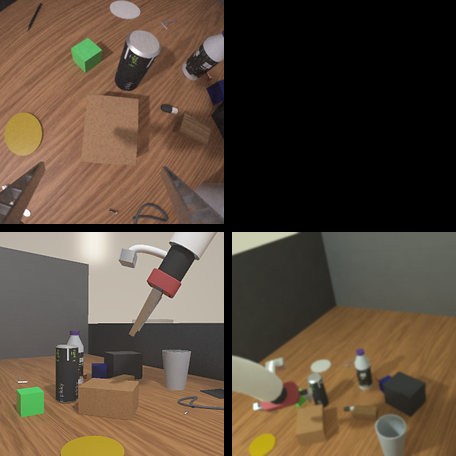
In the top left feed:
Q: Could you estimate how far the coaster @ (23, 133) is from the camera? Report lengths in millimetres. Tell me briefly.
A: The camera is separated from the coaster @ (23, 133) by 269 millimetres.
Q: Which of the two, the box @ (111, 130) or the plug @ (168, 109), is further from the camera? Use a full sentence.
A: From the camera's viewpoint, the farther of the box @ (111, 130) and the plug @ (168, 109) is the plug.
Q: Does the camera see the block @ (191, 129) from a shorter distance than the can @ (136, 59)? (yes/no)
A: no
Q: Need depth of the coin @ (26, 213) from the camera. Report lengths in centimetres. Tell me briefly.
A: Measured from the camera, the coin @ (26, 213) is 23.0 centimetres away.
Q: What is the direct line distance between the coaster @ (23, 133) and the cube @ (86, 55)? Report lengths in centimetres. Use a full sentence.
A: The cube @ (86, 55) lies at a distance from the coaster @ (23, 133) of about 20.3 centimetres.
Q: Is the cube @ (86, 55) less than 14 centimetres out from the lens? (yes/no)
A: no
